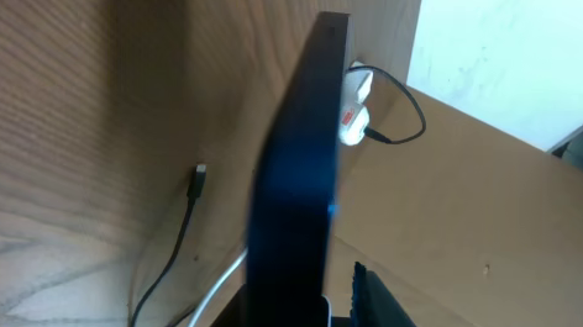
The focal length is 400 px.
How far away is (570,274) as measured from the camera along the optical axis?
2.645 ft

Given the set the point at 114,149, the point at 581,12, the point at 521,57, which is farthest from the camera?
the point at 521,57

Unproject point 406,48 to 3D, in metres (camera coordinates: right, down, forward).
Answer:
(0.235, -0.233, 0.793)

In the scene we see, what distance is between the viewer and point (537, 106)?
0.748m

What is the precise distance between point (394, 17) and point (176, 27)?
451 mm

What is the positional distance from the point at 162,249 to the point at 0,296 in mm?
144

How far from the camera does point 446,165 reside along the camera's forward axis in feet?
3.041

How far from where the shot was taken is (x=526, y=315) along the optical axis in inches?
31.69

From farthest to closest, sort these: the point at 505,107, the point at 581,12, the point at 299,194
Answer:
the point at 505,107 → the point at 581,12 → the point at 299,194

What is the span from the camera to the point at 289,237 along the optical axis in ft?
0.210

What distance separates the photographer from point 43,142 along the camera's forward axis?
0.669 ft

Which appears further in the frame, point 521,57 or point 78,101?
point 521,57

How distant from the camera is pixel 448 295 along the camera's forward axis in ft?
2.787

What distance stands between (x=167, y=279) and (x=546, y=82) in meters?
0.679

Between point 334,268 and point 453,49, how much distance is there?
0.536 meters

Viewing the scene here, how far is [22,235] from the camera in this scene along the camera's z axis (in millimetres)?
227

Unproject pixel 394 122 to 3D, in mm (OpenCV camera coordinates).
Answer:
(258, -102, 985)

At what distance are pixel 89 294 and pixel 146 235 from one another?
0.189 feet

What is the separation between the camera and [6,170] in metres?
0.196

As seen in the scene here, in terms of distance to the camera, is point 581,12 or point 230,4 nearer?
point 230,4

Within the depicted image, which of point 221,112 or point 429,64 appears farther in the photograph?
point 429,64

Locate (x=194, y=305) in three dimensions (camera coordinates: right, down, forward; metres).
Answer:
(-0.126, 0.185, 0.538)

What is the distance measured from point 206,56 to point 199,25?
0.091 feet
